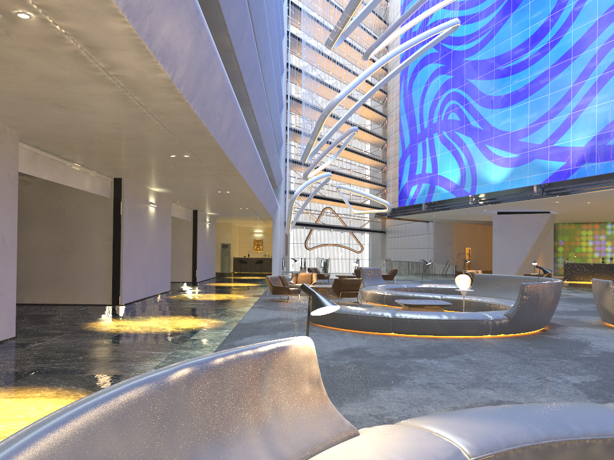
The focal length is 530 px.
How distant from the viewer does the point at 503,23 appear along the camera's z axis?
95.4 ft

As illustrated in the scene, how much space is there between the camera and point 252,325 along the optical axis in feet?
35.1

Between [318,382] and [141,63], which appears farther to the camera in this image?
[141,63]

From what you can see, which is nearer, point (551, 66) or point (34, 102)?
point (34, 102)

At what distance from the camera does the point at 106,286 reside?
14300 millimetres

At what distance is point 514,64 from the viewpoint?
92.6 feet

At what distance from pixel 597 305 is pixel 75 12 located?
11.5 m

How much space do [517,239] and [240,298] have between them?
67.9ft

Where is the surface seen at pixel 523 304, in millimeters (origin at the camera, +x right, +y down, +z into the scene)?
(3920, 1022, 9611)

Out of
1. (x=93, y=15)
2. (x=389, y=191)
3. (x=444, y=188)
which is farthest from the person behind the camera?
(x=389, y=191)

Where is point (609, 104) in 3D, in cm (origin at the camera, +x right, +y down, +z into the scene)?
(1284, -610, 2255)

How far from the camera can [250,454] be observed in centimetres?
254

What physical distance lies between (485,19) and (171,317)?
1078 inches

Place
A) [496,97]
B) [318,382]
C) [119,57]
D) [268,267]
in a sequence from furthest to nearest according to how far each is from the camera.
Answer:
[268,267] → [496,97] → [119,57] → [318,382]

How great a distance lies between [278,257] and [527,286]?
21.7 metres

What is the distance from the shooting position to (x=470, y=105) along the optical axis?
31.9 m

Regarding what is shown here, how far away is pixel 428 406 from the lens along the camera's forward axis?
17.0ft

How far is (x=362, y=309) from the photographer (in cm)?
1008

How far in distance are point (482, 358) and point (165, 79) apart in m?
5.63

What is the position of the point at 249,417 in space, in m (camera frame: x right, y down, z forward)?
(-0.29, 0.84, 2.64)

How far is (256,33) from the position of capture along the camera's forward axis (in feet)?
57.0

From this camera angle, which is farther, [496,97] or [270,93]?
[496,97]

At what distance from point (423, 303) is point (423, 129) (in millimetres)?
27607
